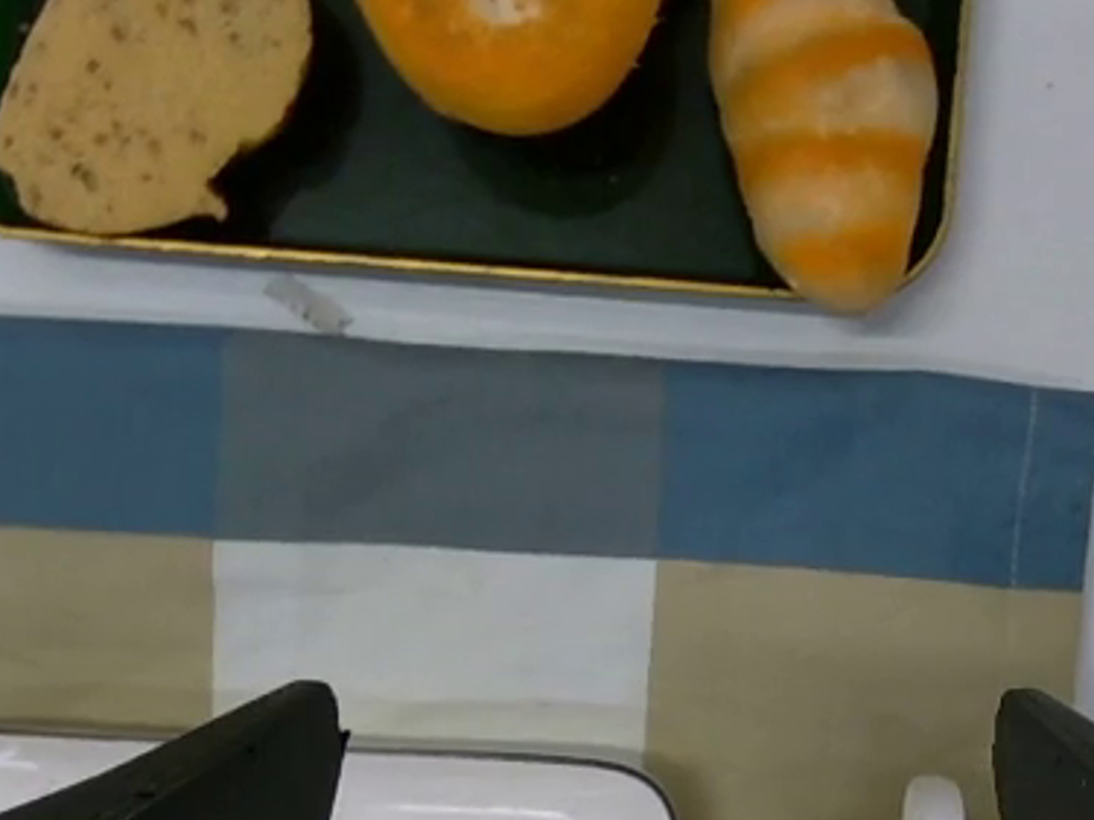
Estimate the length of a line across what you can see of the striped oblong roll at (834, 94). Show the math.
Actual size ≈ 6.2 cm
Edges: (722, 120), (936, 71)
Apparent size = √((936 - 722)² + (120 - 71)²) = 220 px
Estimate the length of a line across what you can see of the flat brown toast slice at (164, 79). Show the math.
Actual size ≈ 8.0 cm
Edges: (44, 7), (267, 141)
Apparent size = √((267 - 44)² + (141 - 7)²) = 260 px
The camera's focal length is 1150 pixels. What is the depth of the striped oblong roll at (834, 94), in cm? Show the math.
Distance from the camera = focal length · actual size / apparent size = 1150 · 6.2 / 220 = 32.4 cm
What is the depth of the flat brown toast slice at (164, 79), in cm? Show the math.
Distance from the camera = focal length · actual size / apparent size = 1150 · 8.0 / 260 = 35.4 cm
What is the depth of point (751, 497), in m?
0.35
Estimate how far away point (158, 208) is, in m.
0.34
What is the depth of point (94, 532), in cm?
35.5
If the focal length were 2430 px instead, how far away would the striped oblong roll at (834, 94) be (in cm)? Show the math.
Distance from the camera = focal length · actual size / apparent size = 2430 · 6.2 / 220 = 68.5 cm
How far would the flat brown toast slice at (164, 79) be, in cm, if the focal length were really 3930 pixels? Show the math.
Distance from the camera = focal length · actual size / apparent size = 3930 · 8.0 / 260 = 120.9 cm
